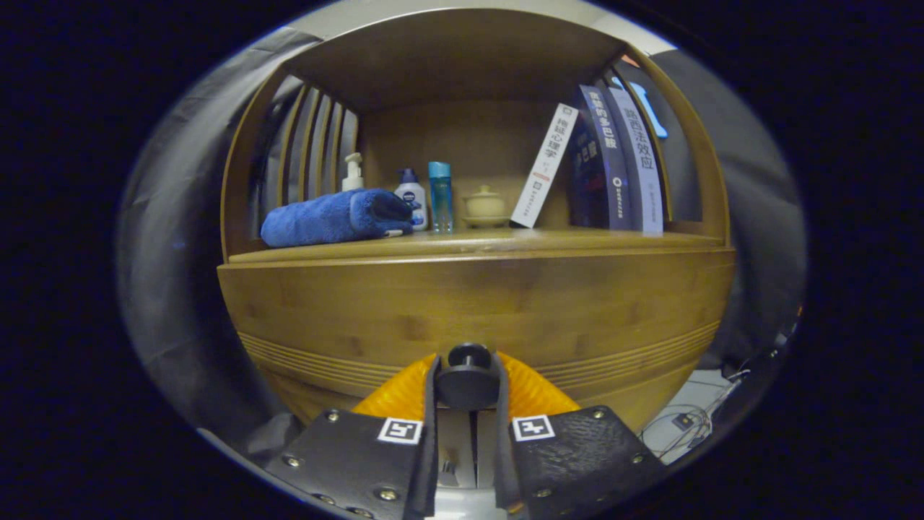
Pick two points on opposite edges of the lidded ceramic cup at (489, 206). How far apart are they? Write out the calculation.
Physical size: about 6.7 cm
Opposite edges: (465, 206), (505, 206)
Apparent size = 505 - 465 = 40 px
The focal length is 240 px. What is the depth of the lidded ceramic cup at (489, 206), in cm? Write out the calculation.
Distance from the camera = focal length * physical size / apparent size = 240 * 6.7 / 40 = 40.2 cm
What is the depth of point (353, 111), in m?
0.382
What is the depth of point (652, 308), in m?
0.133
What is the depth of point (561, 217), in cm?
45.2
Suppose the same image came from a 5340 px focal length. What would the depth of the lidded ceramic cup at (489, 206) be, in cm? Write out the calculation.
Distance from the camera = focal length * physical size / apparent size = 5340 * 6.7 / 40 = 894.5 cm
